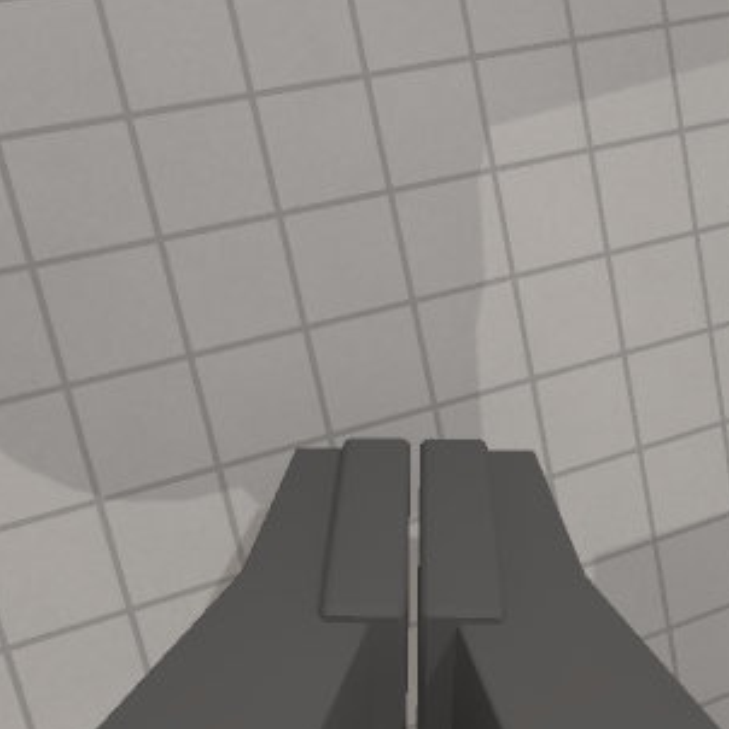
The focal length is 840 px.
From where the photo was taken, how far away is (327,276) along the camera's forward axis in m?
0.086

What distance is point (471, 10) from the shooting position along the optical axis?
86mm

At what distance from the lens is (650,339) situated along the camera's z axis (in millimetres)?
96

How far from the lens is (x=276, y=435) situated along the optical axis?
0.088 meters

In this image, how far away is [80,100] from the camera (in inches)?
3.10

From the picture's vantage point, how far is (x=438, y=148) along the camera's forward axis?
87mm

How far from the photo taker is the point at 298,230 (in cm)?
8.5
